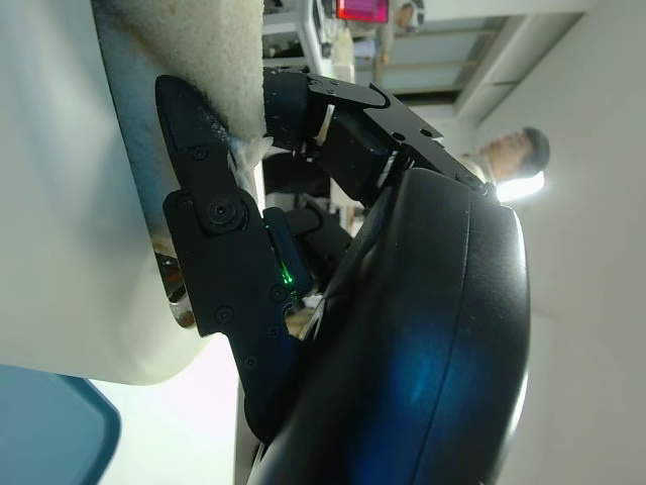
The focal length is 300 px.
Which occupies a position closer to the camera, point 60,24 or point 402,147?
point 60,24

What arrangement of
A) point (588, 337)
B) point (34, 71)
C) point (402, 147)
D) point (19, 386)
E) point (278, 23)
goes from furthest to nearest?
point (588, 337), point (278, 23), point (19, 386), point (402, 147), point (34, 71)

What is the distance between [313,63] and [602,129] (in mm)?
2741

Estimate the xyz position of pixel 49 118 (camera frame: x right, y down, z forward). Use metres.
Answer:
(-0.057, -0.026, 0.065)

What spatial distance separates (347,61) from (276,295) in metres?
1.74

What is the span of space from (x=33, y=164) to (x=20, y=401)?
0.766 ft

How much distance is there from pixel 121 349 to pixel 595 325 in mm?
3342

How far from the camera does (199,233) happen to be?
7.4 cm

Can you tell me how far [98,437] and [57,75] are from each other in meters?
0.32

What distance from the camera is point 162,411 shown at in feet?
1.18

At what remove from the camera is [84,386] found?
24.5cm

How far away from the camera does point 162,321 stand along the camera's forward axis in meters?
0.10

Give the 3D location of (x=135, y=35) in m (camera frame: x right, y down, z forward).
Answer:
(-0.045, -0.051, 0.076)

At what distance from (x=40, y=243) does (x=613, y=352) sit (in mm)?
3295

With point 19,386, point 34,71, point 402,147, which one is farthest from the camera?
point 19,386

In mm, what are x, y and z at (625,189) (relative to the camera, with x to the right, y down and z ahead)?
(2377, -361, 2234)

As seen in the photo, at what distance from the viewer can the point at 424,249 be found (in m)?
0.06

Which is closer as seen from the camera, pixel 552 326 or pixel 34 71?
pixel 34 71

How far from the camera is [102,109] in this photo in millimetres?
76

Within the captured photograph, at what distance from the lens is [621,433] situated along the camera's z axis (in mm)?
2060

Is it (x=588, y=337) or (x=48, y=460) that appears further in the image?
(x=588, y=337)

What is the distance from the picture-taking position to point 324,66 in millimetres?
1244

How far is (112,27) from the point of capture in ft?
0.24
